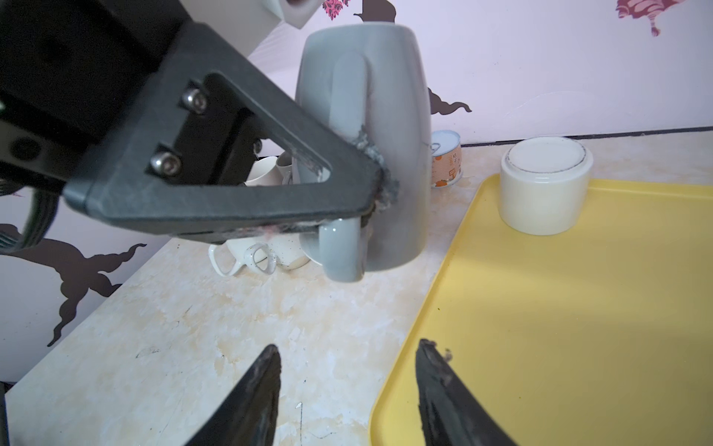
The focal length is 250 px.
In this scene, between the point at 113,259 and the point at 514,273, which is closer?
the point at 514,273

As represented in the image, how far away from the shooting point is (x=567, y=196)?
0.258 meters

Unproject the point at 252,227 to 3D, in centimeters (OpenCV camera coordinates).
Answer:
(-2.9, 0.5, 7.9)

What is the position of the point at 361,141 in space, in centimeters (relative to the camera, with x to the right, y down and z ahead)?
(0.5, -2.2, 8.4)

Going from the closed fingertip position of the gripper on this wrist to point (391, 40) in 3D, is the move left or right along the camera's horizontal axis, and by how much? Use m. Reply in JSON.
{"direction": "right", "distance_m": 0.019}

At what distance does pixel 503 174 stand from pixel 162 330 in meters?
0.569

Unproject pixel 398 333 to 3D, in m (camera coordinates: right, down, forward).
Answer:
(0.059, 0.130, 0.284)

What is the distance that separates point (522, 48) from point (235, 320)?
24.00 inches

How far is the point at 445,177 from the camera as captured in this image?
41.5cm

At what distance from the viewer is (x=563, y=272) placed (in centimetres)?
26.4

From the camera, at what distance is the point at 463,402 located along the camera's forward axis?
64 millimetres

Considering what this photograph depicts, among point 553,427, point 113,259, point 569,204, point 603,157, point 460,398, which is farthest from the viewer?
point 113,259

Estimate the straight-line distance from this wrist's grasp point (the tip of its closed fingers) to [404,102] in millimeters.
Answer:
96

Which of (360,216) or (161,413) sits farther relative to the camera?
(161,413)

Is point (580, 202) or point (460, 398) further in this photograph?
point (580, 202)

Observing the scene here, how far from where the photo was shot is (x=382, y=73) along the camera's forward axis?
0.099 meters

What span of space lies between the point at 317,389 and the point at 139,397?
0.275m

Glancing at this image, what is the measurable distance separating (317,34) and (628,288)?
13.19 inches

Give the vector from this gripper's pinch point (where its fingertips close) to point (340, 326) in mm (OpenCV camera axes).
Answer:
(-6, 85, 220)

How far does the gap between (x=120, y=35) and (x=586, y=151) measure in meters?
0.368

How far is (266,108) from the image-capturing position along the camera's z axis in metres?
0.078

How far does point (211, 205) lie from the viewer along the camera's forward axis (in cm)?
7.1

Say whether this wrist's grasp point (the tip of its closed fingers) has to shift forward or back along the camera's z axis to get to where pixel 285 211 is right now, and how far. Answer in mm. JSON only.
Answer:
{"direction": "back", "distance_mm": 21}

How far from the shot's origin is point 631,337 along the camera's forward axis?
0.210 m

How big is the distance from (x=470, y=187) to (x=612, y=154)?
0.611 ft

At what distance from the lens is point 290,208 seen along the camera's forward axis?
73 millimetres

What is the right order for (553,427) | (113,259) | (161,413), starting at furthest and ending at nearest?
(113,259)
(161,413)
(553,427)
